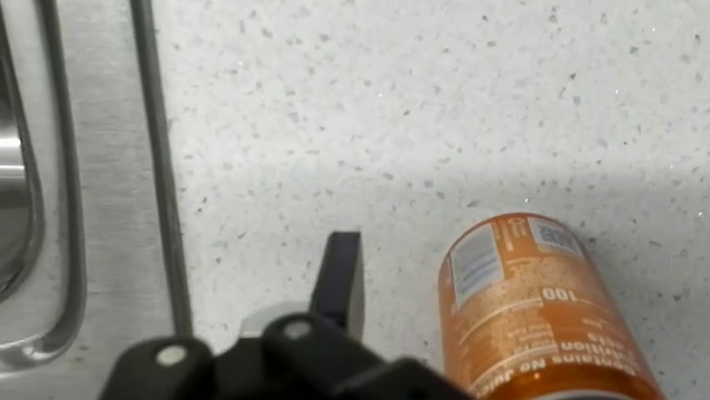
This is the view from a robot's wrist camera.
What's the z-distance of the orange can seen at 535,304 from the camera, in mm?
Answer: 191 mm.
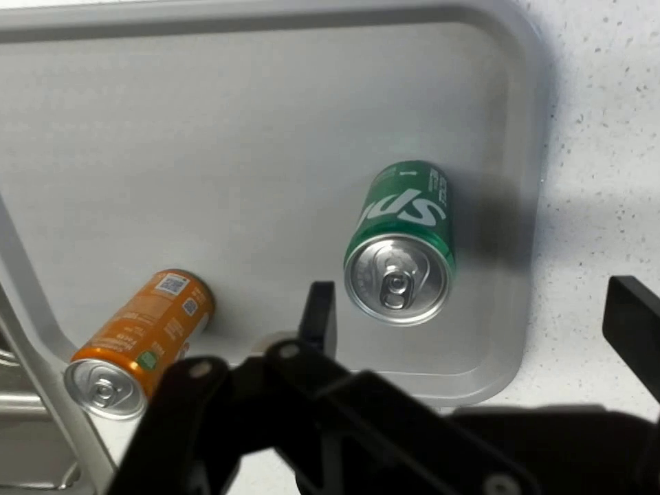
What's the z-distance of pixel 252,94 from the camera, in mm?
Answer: 327 mm.
